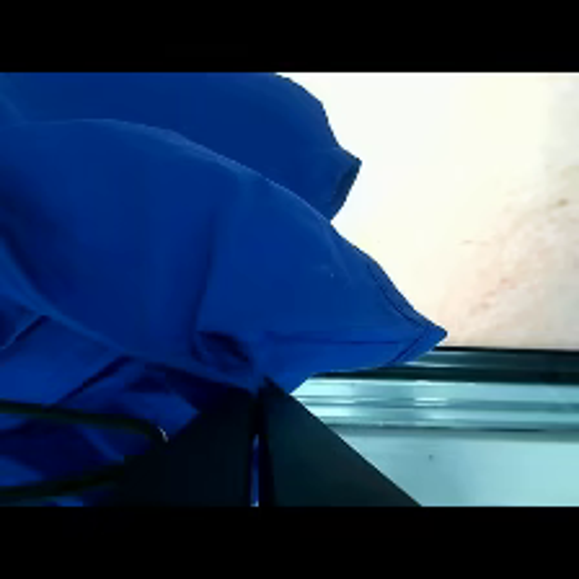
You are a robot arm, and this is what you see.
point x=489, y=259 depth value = 16 inches
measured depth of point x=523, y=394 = 18 inches
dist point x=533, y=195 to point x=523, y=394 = 6 inches
